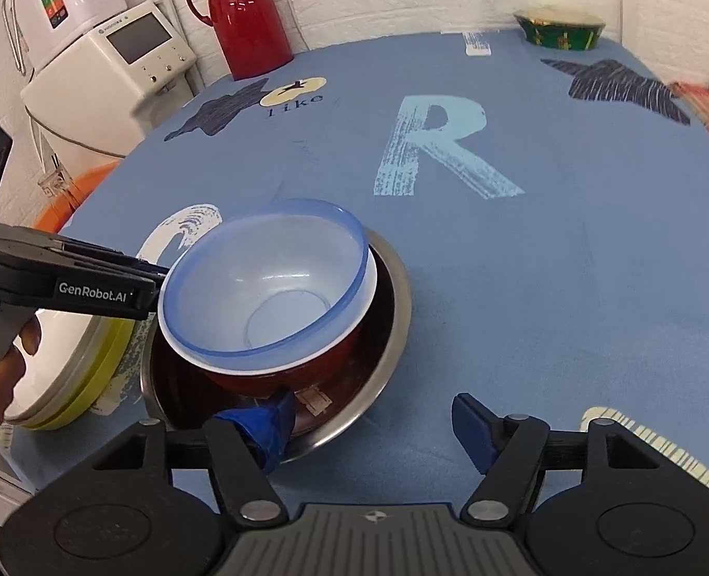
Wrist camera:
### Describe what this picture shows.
Black grippers are working around a stack of bowls in a metal basin on a blue table, with plates, a pitcher and a white appliance nearby.

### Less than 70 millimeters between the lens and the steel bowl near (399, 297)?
No.

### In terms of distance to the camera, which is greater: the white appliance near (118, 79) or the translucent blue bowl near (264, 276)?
The white appliance.

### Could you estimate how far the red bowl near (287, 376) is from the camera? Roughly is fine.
Approx. 132 millimeters.

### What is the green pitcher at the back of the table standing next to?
The pitcher is red, not green; it's beside a white appliance.

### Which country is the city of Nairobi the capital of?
Kenya

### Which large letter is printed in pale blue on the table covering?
The letter R

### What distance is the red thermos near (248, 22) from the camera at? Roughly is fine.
Approx. 618 millimeters.

